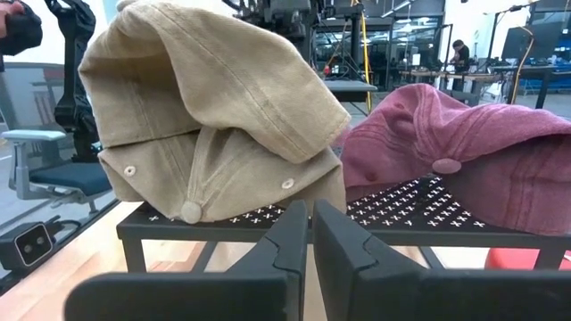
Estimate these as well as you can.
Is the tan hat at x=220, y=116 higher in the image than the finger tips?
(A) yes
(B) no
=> A
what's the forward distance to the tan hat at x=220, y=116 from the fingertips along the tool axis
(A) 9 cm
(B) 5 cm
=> A
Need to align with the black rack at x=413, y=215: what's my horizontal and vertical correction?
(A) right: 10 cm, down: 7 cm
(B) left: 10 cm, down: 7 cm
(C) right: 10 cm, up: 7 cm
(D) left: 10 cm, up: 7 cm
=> A
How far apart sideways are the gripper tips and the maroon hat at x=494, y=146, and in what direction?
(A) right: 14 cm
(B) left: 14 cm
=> A
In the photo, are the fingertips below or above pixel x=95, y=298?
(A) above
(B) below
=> A
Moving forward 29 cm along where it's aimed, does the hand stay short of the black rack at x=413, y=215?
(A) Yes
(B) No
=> B
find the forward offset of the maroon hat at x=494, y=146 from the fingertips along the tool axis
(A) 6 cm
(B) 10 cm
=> B
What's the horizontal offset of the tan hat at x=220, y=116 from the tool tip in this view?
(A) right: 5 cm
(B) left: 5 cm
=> B
